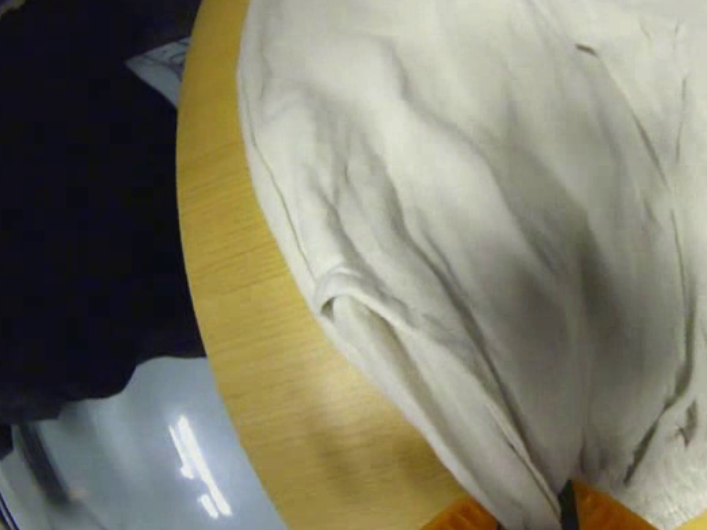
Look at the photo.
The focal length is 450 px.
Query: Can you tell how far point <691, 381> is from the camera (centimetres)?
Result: Maybe 12.1 centimetres.
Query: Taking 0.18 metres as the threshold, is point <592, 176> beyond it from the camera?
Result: no
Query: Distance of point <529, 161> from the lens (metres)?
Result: Point <529, 161> sits about 0.139 metres away.
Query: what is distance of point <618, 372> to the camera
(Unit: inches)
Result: Roughly 5.0 inches from the viewpoint.
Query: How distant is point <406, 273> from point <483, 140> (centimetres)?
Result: Best guess: 6.0 centimetres.
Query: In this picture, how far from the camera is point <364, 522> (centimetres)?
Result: The camera is 14.1 centimetres from point <364, 522>.
